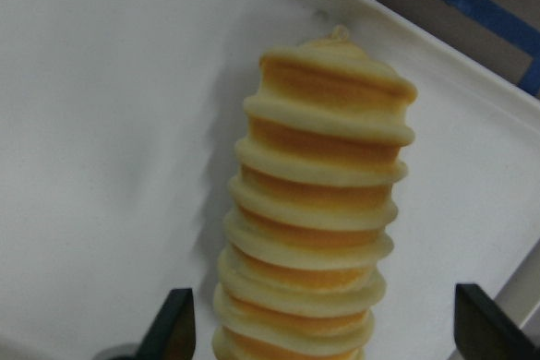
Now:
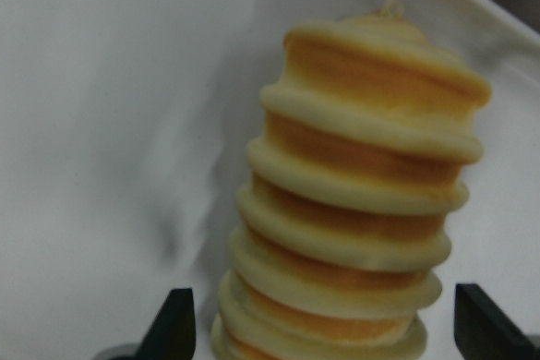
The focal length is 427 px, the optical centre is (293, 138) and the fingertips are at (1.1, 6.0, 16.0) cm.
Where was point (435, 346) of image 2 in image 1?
[392, 292]
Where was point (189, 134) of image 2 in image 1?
[185, 139]
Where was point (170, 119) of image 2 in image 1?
[169, 128]
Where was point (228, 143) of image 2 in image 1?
[218, 144]
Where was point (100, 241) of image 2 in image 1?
[112, 233]
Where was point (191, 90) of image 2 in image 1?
[186, 104]
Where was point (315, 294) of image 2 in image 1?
[296, 254]
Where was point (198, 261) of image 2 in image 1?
[198, 245]
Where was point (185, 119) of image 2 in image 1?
[181, 127]
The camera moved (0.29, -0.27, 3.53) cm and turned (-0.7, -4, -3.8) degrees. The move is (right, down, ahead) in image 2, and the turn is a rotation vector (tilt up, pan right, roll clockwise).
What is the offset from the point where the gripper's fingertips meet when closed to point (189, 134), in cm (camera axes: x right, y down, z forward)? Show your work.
Match in image 1: (185, 139)
Lens distortion: small
With the camera's turn undone = (185, 139) rotated by (0.7, 4, 3.8) degrees = (217, 128)
Parallax in x = 217 - 189 = 28 px
Pixels from centre = 217 - 293 = -76 px
Depth = (focal length · move right - pixels from centre · move ahead) / parallax = (427 · 0.29 - (-76) · 3.53) / 28 = (123.83 - (-268.28)) / 28 = 392.11 / 28 = 14.0 cm
Right of the camera = (x - centre x) · depth / focal length = (189 - 293) · 14.0 / 427 = -3.4 cm
Down from the camera = (y - centre y) · depth / focal length = (134 - 138) · 14.0 / 427 = -0.1 cm
From the fingertips = (right, down, depth) - fingertips = (-3.4, -0.1, 14.0) - (1.1, 6.0, 16.0) = (-4.5, -6.1, -2.0) cm
Would the fingertips close on that exact spot? no
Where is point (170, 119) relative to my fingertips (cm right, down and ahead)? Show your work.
Match in image 1: (169, 128)
Lens distortion: small
With the camera's turn undone = (169, 128) rotated by (0.7, 4, 3.8) degrees = (202, 116)
Parallax in x = 202 - 170 = 32 px
Pixels from centre = 202 - 293 = -91 px
Depth = (focal length · move right - pixels from centre · move ahead) / parallax = (427 · 0.29 - (-91) · 3.53) / 32 = (123.83 - (-321.23)) / 32 = 445.06 / 32 = 13.9 cm
Right of the camera = (x - centre x) · depth / focal length = (170 - 293) · 13.9 / 427 = -4.0 cm
Down from the camera = (y - centre y) · depth / focal length = (119 - 138) · 13.9 / 427 = -0.6 cm
From the fingertips = (right, down, depth) - fingertips = (-4.0, -0.6, 13.9) - (1.1, 6.0, 16.0) = (-5.1, -6.6, -2.1) cm
Would the fingertips close on that exact spot? no
